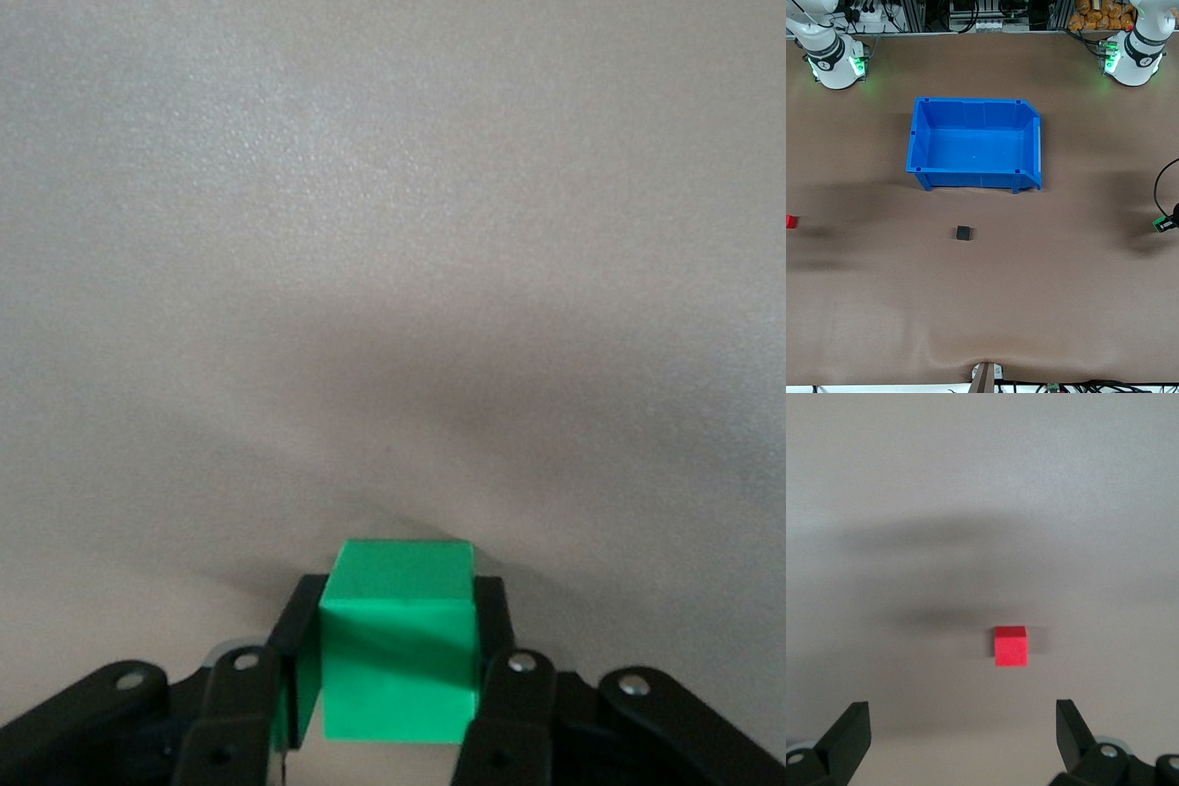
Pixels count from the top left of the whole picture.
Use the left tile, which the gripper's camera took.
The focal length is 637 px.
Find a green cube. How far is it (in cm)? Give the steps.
Position in the image: (395, 663)
Edges: (400, 541), (400, 742)
Size in pixels = 742 - 541 = 201 px
Physical size ≈ 4.4 cm
Depth = focal length × physical size / size in pixels = 637 × 4.4 / 201 = 13.9 cm
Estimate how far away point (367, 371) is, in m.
0.148
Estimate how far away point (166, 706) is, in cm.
11.0
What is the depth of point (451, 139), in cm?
13.7
